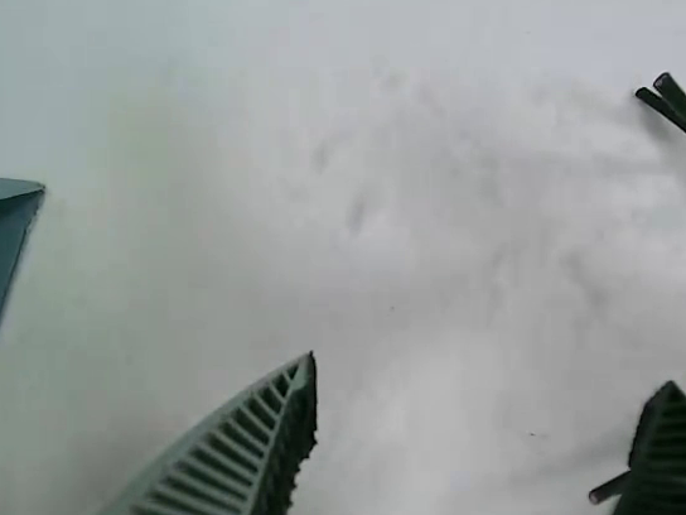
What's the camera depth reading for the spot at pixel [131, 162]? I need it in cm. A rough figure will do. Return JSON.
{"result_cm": 21}

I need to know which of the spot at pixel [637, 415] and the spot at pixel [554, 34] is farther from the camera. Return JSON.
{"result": "spot at pixel [554, 34]"}

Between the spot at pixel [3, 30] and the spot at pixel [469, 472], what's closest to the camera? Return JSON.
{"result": "spot at pixel [469, 472]"}

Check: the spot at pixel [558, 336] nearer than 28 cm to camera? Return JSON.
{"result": true}

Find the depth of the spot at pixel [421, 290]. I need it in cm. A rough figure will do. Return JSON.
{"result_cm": 18}

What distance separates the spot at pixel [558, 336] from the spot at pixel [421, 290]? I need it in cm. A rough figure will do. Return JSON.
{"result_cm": 4}

